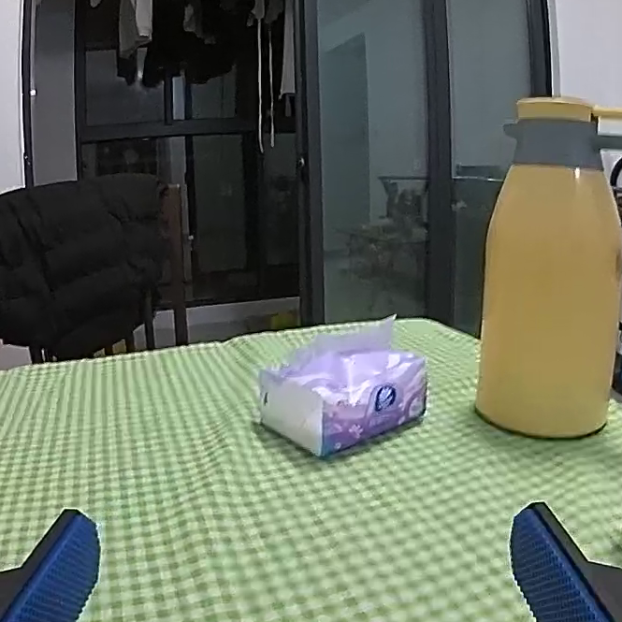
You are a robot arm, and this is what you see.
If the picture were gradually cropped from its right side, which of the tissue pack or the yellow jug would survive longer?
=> The tissue pack.
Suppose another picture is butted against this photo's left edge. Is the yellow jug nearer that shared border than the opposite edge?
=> No.
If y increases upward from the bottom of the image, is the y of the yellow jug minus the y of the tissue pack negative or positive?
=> Positive.
